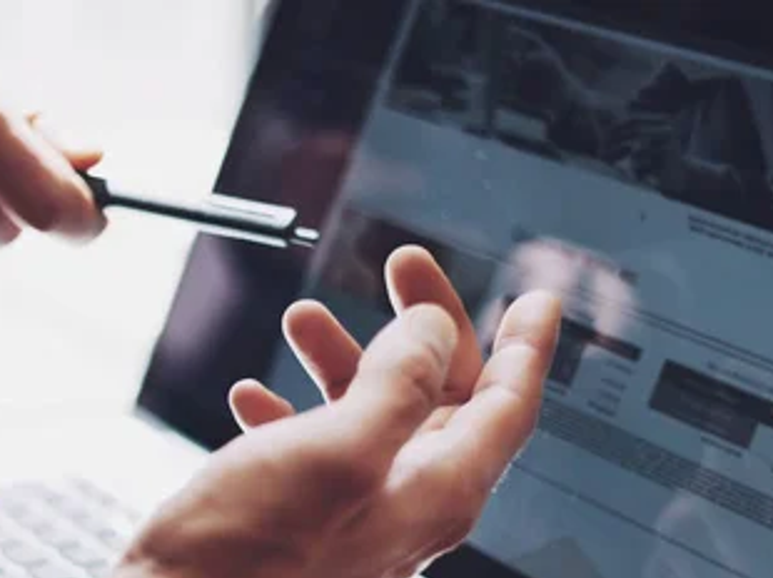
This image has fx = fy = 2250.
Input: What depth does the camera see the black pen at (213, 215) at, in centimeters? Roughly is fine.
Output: about 83 centimeters
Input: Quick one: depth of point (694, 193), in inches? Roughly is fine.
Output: about 30 inches
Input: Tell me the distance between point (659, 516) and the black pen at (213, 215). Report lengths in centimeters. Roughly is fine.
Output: about 20 centimeters
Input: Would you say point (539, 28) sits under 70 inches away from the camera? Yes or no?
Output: yes
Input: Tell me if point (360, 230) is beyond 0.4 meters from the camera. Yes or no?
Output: yes
